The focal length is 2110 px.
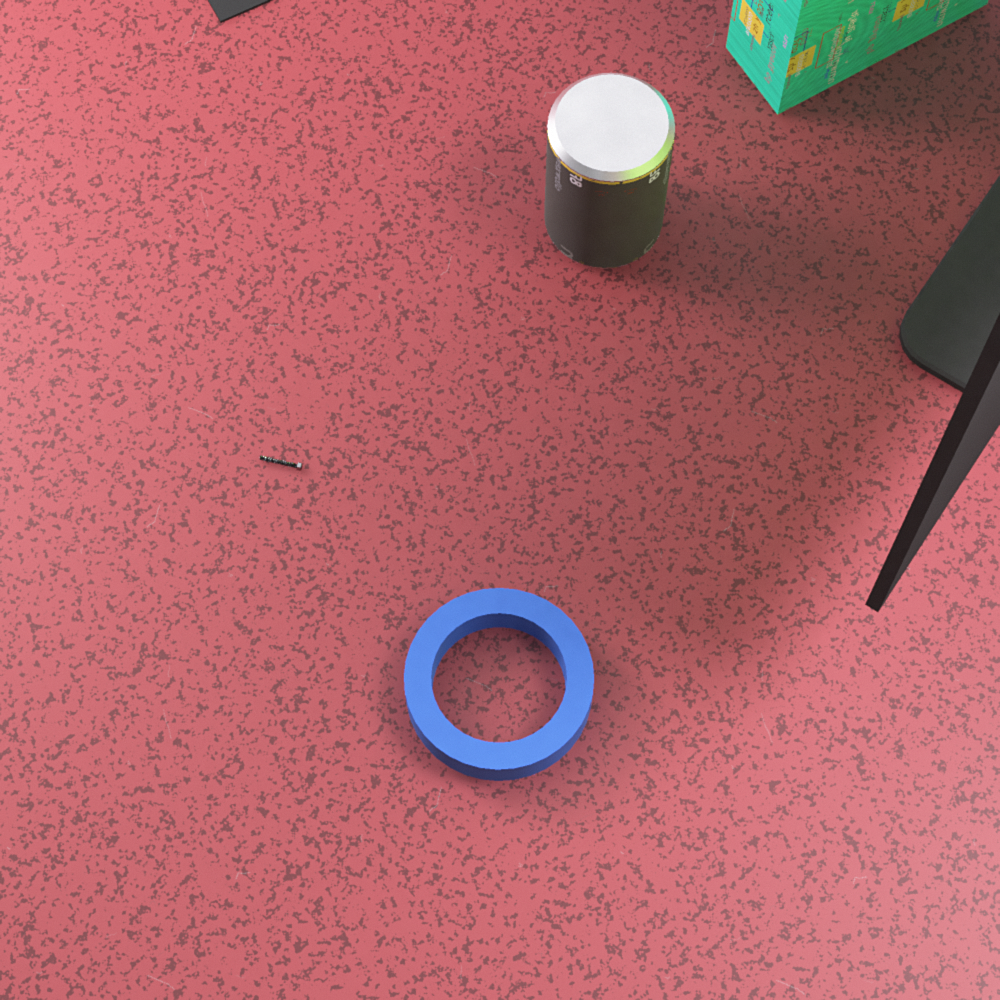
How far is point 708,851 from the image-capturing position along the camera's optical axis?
116.6cm

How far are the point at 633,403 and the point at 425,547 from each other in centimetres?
15.5

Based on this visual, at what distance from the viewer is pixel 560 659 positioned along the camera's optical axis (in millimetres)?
1198

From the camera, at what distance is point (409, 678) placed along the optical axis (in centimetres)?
118.0

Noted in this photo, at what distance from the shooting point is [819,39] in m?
1.294

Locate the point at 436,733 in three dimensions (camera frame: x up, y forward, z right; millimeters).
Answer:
(-129, 1167, -35)

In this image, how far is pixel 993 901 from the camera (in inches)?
45.46

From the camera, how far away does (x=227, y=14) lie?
1379mm

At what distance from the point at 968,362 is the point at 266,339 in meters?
0.426

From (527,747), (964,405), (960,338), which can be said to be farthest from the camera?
(960,338)

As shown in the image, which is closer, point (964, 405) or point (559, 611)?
point (964, 405)

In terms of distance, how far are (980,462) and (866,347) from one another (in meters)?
0.099

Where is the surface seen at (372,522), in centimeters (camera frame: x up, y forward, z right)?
(-1.3, 124.2, -7.5)

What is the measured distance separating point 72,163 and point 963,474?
1.974 feet

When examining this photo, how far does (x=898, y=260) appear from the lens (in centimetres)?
131.0

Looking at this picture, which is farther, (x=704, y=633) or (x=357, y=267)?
(x=357, y=267)

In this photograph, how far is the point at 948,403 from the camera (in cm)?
127.2
